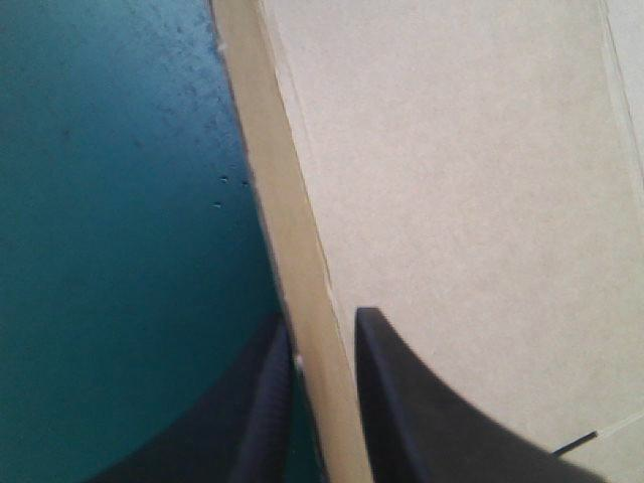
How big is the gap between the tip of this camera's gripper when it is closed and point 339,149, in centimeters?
13.6

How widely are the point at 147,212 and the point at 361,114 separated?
11.8cm

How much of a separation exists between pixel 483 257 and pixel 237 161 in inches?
5.27

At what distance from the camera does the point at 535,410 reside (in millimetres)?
259

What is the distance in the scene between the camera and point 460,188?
0.823ft

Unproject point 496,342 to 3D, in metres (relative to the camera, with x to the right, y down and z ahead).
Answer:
(0.091, 0.064, 0.255)

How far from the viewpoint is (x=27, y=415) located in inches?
9.97

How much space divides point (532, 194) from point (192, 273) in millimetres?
178

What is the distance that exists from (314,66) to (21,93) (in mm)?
143

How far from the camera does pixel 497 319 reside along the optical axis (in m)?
0.26

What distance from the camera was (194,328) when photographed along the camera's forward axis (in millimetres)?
256

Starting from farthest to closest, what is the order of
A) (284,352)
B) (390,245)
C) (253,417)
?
(390,245) → (284,352) → (253,417)

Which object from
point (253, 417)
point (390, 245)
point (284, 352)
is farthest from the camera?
point (390, 245)

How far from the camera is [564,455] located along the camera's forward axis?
26.5 centimetres

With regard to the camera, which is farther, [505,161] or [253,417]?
[505,161]

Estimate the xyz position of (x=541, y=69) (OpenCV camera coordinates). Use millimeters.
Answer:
(112, -74, 252)

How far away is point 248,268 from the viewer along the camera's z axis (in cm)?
25.6

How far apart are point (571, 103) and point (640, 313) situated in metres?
0.12

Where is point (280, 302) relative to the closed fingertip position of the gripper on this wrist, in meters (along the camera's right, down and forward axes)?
(-0.021, 0.013, 0.137)

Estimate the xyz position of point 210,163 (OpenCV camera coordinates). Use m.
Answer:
(-0.054, -0.027, 0.252)

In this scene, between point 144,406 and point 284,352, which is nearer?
point 284,352

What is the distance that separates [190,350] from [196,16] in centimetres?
16.8

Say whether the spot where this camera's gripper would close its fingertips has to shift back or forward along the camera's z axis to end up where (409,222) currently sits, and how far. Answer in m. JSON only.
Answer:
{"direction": "forward", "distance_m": 0.127}

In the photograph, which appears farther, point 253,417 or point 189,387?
point 189,387

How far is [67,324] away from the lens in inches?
9.92

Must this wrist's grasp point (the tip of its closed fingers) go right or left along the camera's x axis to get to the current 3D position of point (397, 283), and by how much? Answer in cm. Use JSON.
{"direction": "right", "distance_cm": 3.8}

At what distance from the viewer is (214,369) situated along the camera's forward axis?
0.846ft
